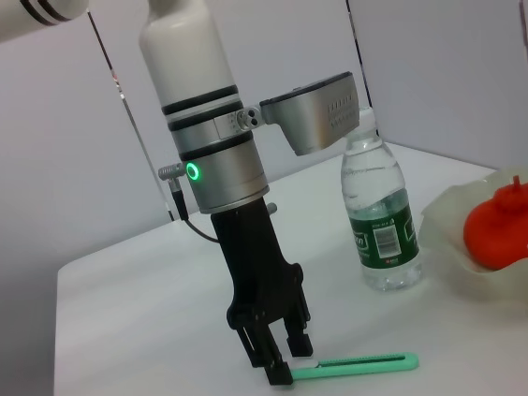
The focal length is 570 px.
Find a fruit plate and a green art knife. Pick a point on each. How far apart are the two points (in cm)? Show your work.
Fruit plate: pixel (450, 223), depth ~ 57.5 cm
Green art knife: pixel (357, 367), depth ~ 46.0 cm
Gap in the image plane ~ 16.0 cm
Depth gap = 57.5 - 46.0 = 11.5 cm
Total distance = sqrt(gap in the image plane**2 + depth gap**2) = sqrt(16.0**2 + 11.5**2) = 19.7 cm
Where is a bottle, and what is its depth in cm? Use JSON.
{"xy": [382, 226], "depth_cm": 52.9}
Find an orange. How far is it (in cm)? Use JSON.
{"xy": [508, 219], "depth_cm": 52.4}
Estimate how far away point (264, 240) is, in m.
0.426
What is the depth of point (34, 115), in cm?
85.9
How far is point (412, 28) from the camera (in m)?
0.824
